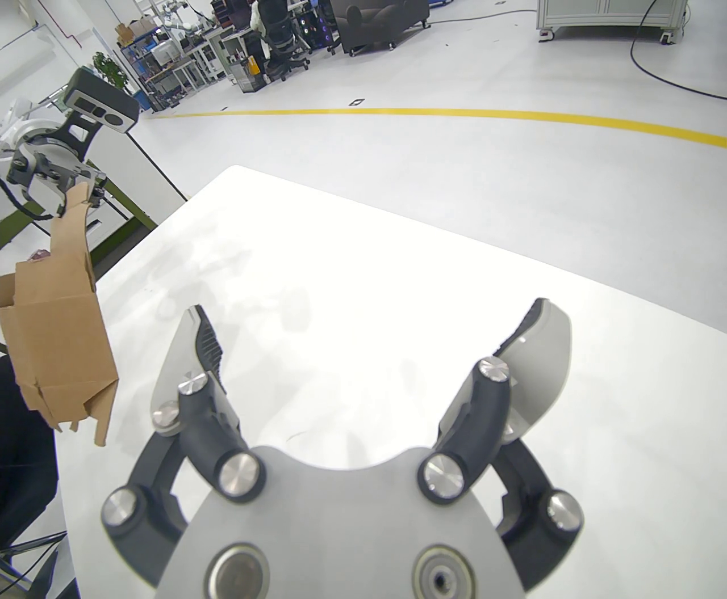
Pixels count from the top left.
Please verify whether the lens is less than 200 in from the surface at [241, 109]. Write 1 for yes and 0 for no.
1
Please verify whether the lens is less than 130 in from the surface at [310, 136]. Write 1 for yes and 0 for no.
1
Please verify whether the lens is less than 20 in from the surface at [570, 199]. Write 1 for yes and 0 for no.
0
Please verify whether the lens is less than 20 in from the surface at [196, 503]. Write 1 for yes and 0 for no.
1
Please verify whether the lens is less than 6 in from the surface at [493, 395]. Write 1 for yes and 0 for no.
1
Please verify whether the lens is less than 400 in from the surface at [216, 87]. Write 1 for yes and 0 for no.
1
